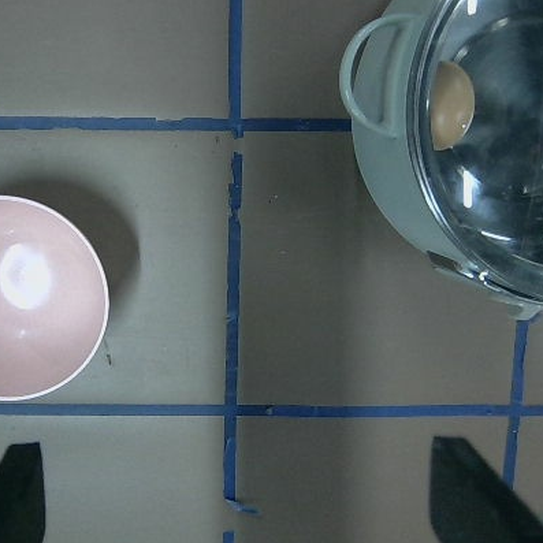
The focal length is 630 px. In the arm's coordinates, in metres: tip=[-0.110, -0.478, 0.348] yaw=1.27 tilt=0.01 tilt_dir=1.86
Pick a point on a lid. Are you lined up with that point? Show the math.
Lid: at (512, 131)
Going straight down, the gripper lands at: (198, 253)
Error right in the picture: about 0.232 m
Error up in the picture: about 0.091 m
Picture right, in the arm's axes = (cos(yaw), sin(yaw)) = (cos(1.27), sin(1.27)) = (0.296, 0.955)
Picture up, in the arm's axes = (-sin(yaw), cos(yaw)) = (-0.955, 0.296)
Move = error right * picture right + error up * picture up = 0.232 * (0.296, 0.955) + 0.091 * (-0.955, 0.296) = (-0.018, 0.248) m
Goal = tip + move = (-0.110, -0.478) + (-0.018, 0.248) = (-0.128, -0.230) m
Length of the move = sqrt((-0.018)^2 + 0.248^2) = 0.249 m
Lined up (within 0.02 m)? 0.249 >= 0.02, so no
